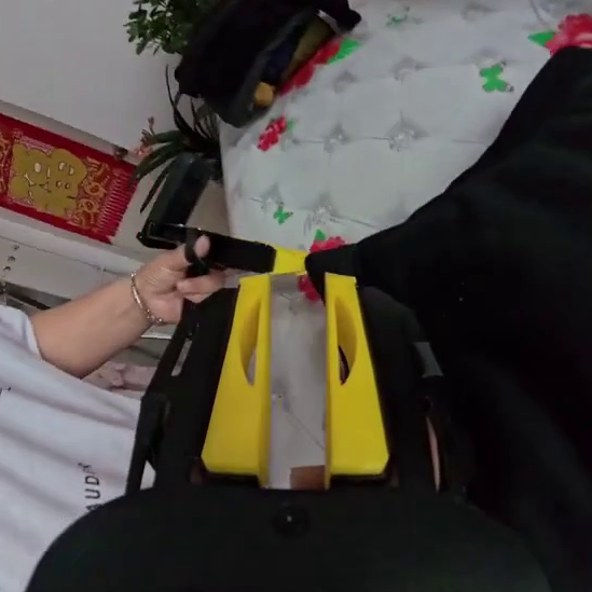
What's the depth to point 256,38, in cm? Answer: The depth is 49.4 cm.
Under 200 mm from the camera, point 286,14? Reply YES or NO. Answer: NO
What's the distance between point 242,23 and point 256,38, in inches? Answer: I get 1.8 in.
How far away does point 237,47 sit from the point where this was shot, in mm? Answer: It's about 507 mm away.
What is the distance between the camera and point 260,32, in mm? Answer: Its depth is about 486 mm.
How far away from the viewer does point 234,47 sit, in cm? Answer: About 50.6 cm from the camera.
